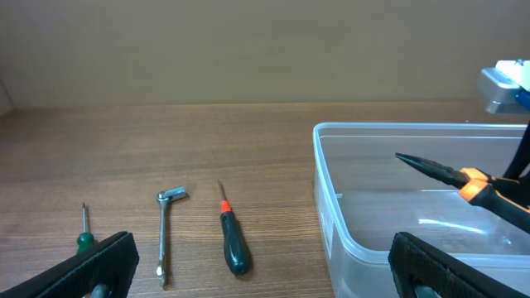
**Question:** Suppose wrapping paper unrolled sideways across the frame reached the wrench at column 171, row 194 first and the green-handled screwdriver at column 85, row 239 second. Which edge, right or left, did it start at? Answer in JSON.
**Answer:** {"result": "right"}

**Question:** If you edit the photo so the wrench at column 171, row 194 and the green-handled screwdriver at column 85, row 239 trade places, would the wrench at column 171, row 194 then be on the right or left of the green-handled screwdriver at column 85, row 239? Answer in JSON.
**Answer:** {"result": "left"}

